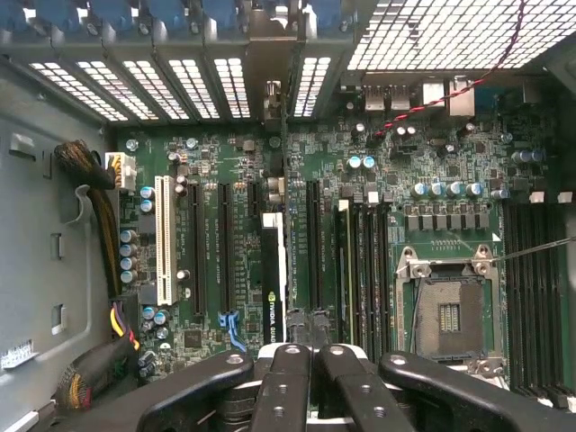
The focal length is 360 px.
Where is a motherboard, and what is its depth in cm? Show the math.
Pixel: (320, 233)
Endpoints: (121, 250), (506, 239)
Size in the image = √((506 − 121)² + (250 − 239)²) = 385 px
Physical size ≈ 27.2 cm
Distance from the camera = focal length × physical size / size in the image = 360 × 27.2 / 385 = 25.4 cm
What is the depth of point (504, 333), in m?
0.253
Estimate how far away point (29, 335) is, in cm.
16.3
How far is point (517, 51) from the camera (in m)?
0.201
